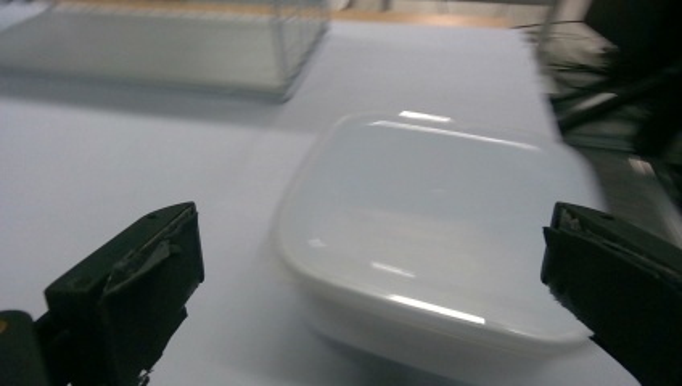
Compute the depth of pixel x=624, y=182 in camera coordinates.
1.188 m

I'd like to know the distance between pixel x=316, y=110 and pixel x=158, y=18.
0.266 m

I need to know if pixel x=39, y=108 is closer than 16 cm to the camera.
no

